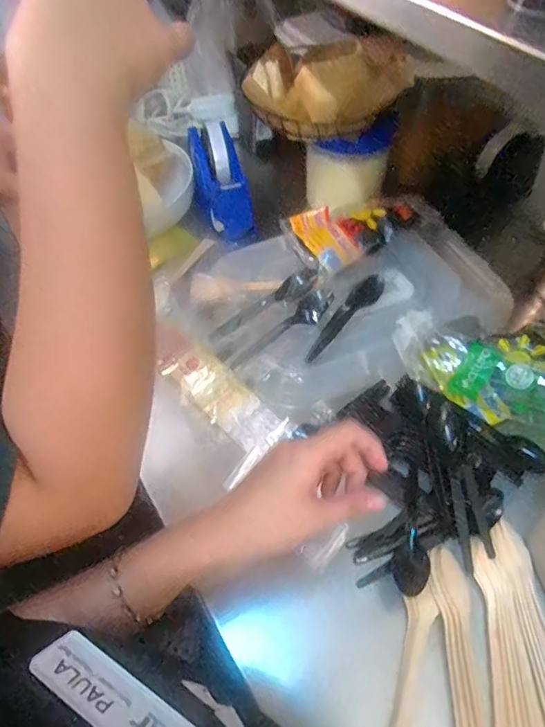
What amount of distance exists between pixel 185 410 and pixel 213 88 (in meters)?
0.581

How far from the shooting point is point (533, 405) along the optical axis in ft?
1.602

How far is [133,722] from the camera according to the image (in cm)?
20.4

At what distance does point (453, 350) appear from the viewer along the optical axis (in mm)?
529

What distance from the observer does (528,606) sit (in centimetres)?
39.8

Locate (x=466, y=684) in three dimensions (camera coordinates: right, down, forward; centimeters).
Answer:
(14.8, 24.4, 37.5)

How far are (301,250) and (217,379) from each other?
20.7 cm

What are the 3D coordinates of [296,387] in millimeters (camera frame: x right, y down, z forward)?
(25, 25, 515)

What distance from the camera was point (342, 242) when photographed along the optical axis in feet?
2.017

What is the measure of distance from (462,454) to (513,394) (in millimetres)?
97

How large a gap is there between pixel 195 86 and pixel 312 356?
1.811ft

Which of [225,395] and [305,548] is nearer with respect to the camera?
[305,548]

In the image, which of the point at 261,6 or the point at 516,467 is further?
the point at 261,6

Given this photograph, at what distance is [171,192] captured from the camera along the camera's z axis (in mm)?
712

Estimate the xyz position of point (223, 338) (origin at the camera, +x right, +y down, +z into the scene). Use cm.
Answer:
(-5.4, -2.7, 54.8)

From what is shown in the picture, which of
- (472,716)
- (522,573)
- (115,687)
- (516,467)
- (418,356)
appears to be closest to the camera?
(115,687)

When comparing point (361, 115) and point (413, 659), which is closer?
point (413, 659)

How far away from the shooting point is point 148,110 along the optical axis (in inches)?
32.78

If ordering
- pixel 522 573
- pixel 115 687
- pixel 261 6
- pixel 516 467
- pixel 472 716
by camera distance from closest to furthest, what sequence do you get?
1. pixel 115 687
2. pixel 472 716
3. pixel 522 573
4. pixel 516 467
5. pixel 261 6

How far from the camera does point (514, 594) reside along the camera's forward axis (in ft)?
1.320

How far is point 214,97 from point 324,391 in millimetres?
565

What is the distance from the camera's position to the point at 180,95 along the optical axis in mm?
814

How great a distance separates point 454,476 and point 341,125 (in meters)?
0.402
